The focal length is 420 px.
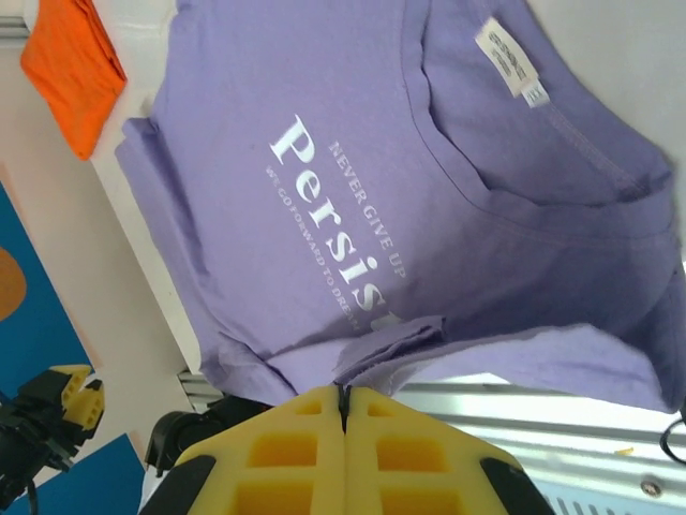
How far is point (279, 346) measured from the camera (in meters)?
0.507

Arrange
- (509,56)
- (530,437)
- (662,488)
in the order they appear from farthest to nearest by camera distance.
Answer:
(530,437)
(662,488)
(509,56)

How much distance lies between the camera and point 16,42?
78.9 centimetres

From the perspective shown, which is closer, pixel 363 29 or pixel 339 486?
pixel 339 486

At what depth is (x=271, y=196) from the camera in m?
0.411

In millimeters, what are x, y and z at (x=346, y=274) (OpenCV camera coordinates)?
(5, 15, 376)

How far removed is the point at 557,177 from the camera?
22.5cm

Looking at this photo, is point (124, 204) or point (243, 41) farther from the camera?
point (124, 204)

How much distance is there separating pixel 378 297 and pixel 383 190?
0.312 feet

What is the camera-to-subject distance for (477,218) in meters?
0.267

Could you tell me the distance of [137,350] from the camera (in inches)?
31.78

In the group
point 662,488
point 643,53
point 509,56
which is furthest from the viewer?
point 662,488

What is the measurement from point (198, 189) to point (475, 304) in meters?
0.362

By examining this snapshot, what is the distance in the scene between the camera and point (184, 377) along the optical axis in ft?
2.699

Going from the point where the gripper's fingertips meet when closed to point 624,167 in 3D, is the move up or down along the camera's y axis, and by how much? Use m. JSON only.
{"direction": "up", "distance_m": 0.077}

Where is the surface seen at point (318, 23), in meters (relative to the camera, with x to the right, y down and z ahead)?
(-0.016, -0.167, 0.297)

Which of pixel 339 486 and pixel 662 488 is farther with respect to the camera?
pixel 662 488

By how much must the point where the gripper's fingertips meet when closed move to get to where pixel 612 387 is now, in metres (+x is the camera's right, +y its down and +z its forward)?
(0.139, 0.033, 0.121)

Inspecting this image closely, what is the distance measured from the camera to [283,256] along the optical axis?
436 millimetres

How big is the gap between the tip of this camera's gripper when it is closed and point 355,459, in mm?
31

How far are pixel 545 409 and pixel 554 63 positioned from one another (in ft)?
0.710

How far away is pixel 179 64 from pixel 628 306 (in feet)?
1.471

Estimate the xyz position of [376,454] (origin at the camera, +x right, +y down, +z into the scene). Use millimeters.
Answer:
(6, 31, 66)

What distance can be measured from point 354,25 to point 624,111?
17.2 centimetres

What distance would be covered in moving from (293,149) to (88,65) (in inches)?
16.12

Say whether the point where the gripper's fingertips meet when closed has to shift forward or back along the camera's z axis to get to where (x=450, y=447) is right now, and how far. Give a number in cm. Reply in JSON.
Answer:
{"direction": "back", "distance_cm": 2.8}

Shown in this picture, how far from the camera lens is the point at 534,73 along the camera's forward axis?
0.215 metres
